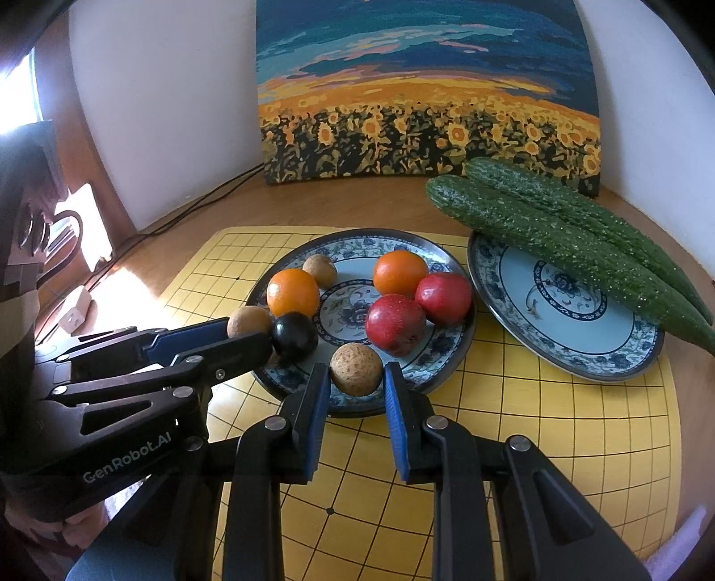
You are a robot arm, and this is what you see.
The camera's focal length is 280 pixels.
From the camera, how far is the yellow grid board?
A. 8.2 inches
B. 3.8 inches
B
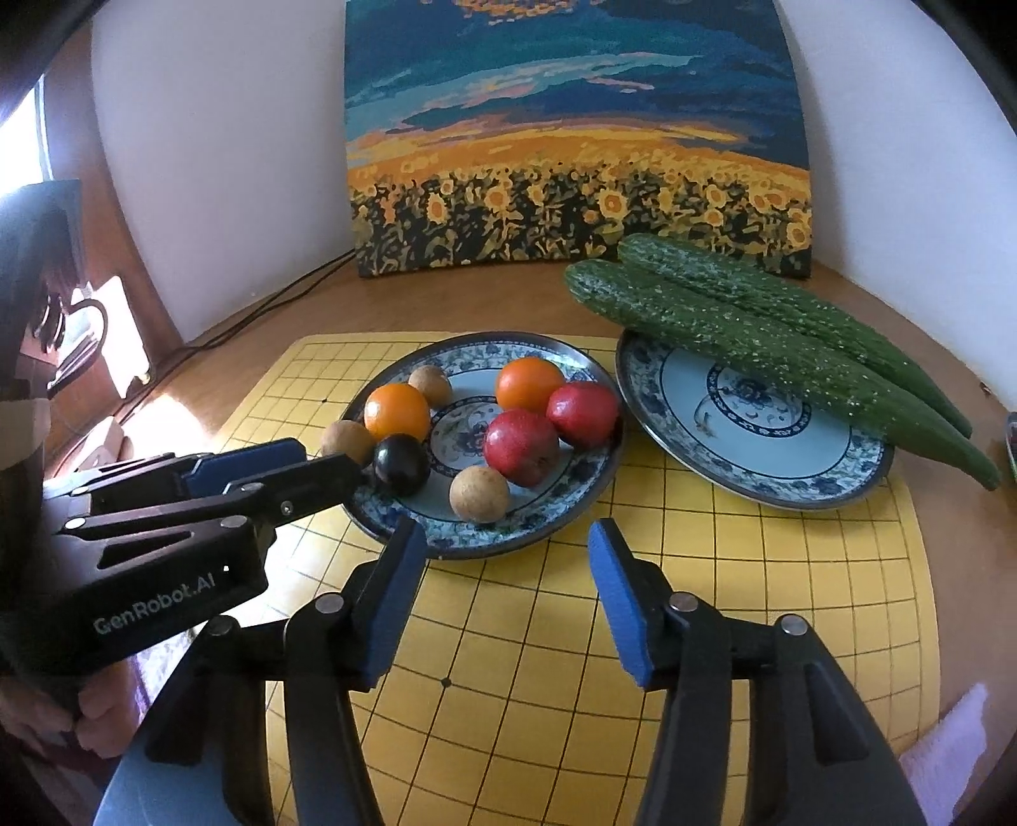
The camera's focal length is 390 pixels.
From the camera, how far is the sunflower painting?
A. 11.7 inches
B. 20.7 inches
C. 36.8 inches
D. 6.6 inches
A
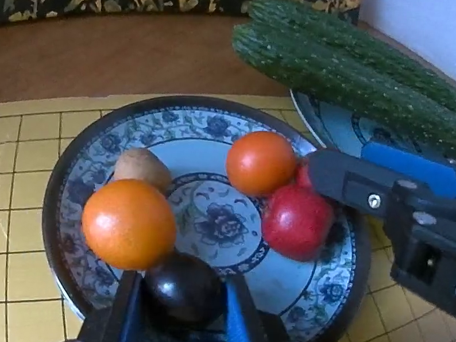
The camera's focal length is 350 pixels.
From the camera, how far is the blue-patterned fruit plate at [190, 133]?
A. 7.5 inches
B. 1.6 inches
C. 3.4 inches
A
